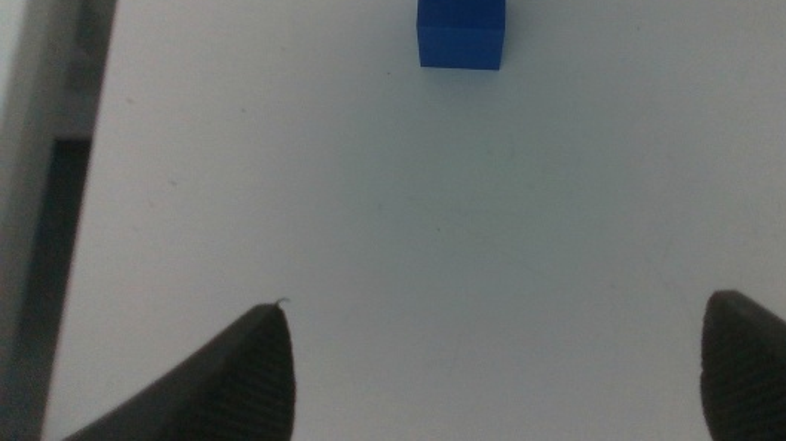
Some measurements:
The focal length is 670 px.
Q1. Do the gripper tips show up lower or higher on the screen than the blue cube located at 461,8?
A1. The gripper tips are lower in the photo.

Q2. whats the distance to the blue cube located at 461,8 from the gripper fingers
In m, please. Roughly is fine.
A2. The fingertips are 0.28 m from the blue cube located at 461,8.

